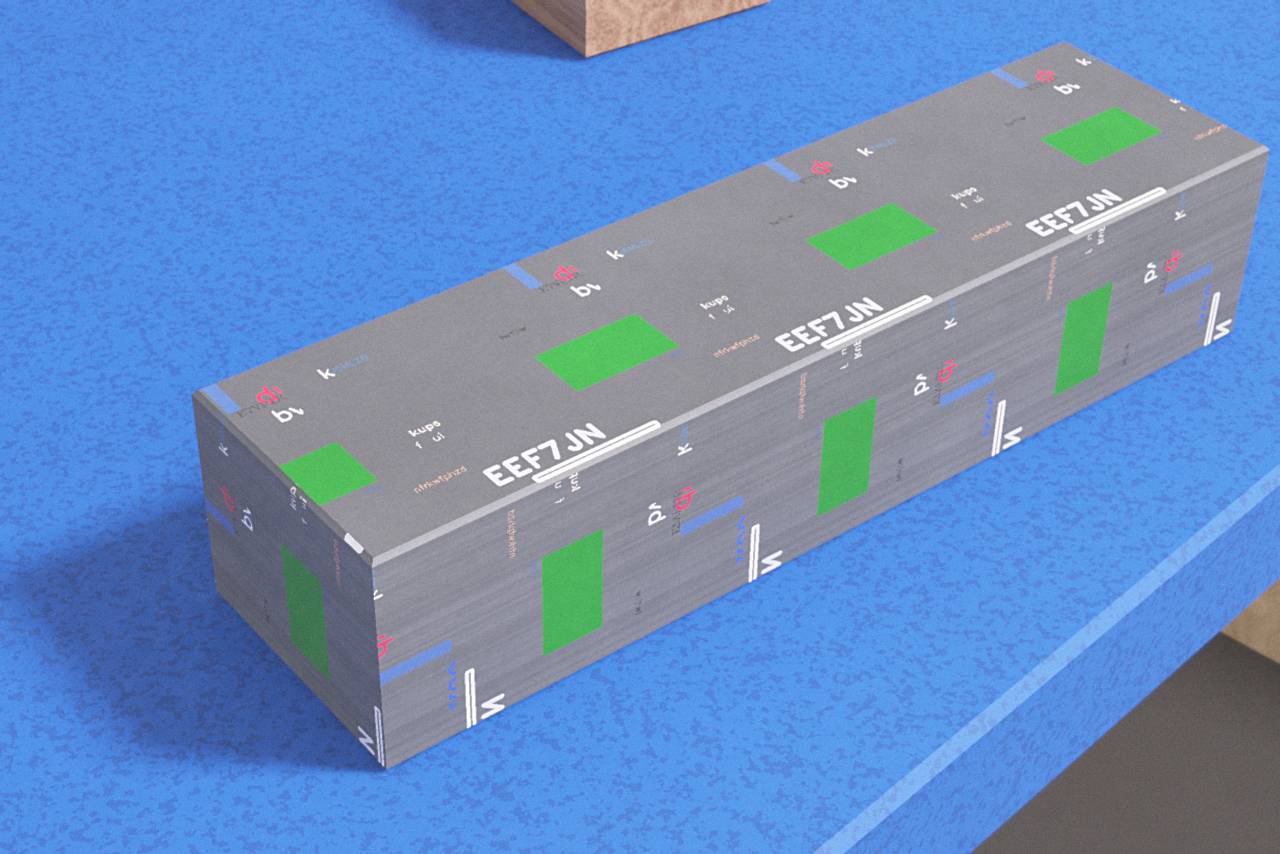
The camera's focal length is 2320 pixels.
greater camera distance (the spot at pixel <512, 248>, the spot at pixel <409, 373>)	The spot at pixel <512, 248>
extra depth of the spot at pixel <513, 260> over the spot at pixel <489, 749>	10.2 centimetres
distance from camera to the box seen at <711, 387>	33.7 centimetres
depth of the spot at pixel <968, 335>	36.6 centimetres
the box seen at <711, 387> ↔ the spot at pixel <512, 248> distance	11.0 centimetres
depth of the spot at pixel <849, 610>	35.8 centimetres
